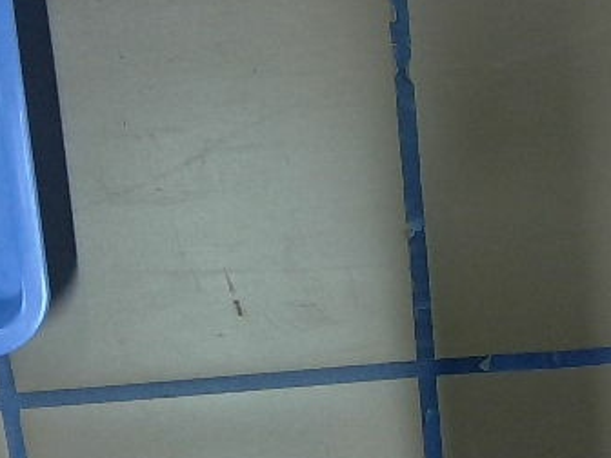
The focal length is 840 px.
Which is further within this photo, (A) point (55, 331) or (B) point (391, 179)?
(A) point (55, 331)

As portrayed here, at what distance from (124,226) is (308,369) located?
130mm

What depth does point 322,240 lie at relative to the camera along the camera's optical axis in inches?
18.23

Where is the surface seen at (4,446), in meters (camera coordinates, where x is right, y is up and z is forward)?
(-0.175, -0.127, 0.502)

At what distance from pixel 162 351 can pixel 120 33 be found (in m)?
0.177

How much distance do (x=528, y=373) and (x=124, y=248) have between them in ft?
0.774

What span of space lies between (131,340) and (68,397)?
5.2 centimetres

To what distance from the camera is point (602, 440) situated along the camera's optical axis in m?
0.476

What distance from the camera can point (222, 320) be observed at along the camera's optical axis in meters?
0.477

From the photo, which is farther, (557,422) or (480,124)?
(557,422)

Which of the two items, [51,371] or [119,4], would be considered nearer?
[119,4]

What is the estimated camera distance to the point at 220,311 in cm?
47.6

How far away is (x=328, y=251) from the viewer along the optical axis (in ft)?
1.523

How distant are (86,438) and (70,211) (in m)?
0.134

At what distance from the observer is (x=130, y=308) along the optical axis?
1.571 feet

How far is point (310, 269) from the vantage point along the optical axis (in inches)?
18.39

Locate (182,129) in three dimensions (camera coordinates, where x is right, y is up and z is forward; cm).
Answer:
(-6.6, 5.3, 45.5)

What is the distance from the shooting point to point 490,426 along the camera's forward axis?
0.479m

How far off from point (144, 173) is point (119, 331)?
0.302 feet

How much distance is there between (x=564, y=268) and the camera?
0.456 meters

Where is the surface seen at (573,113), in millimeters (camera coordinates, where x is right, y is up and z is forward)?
(142, 61, 439)
